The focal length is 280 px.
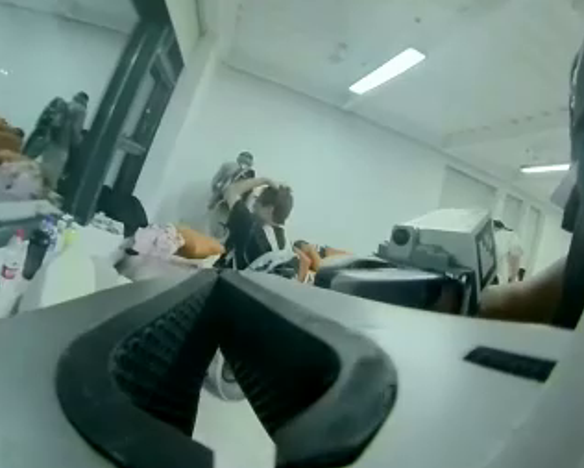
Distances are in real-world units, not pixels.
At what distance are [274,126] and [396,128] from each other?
6.580 feet

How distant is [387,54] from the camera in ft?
8.60

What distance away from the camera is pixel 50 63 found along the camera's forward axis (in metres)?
2.41

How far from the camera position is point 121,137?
1.73m

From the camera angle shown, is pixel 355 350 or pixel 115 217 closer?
pixel 355 350

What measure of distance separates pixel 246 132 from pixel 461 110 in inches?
114.00

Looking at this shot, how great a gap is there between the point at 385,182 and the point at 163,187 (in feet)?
10.72

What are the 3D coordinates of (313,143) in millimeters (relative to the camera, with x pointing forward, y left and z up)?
(3915, -339, 1259)

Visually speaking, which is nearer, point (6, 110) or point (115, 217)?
point (115, 217)

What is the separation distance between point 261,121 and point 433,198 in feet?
10.42

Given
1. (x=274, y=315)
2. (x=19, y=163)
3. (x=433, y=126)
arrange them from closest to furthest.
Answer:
(x=274, y=315)
(x=19, y=163)
(x=433, y=126)

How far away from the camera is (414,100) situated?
3456 mm

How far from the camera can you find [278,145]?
3.75 metres

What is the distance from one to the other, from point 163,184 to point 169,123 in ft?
2.19

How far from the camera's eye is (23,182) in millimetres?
1534

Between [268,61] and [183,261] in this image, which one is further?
[268,61]

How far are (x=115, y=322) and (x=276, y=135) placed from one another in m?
3.90

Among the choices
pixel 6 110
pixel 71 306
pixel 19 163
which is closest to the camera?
pixel 71 306

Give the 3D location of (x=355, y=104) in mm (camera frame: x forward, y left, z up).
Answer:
(3874, -1011, 1813)

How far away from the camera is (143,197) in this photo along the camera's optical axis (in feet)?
8.62

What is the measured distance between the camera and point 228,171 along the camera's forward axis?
291.1cm

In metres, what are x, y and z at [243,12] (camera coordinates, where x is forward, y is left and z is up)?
(2.325, 0.405, 2.332)

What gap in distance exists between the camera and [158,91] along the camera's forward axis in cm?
228.7
